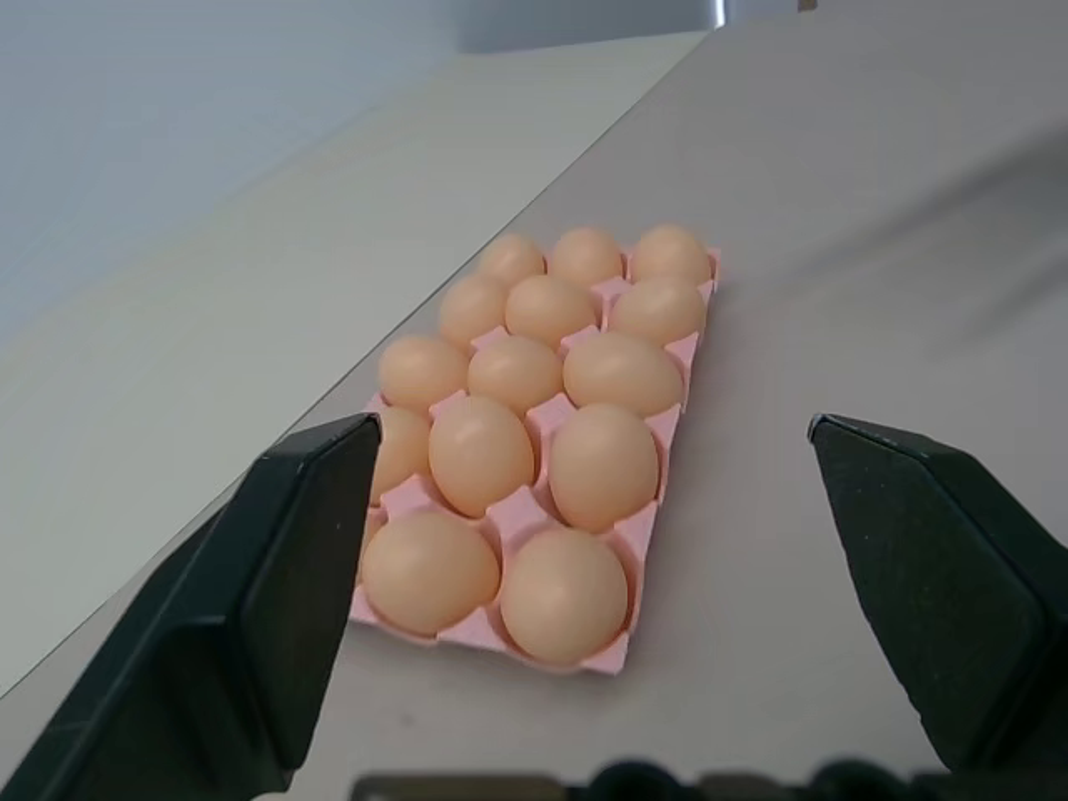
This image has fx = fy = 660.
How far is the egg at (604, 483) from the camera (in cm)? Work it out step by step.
Physical size ≈ 4.2 cm
Opposite edges: (604, 404), (604, 529)
Size in pixels = 529 - 404 = 125 px
Depth = focal length × physical size / size in pixels = 660 × 4.2 / 125 = 22.2 cm
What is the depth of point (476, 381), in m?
0.254
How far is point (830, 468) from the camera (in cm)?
9.8
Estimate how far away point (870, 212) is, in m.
0.358
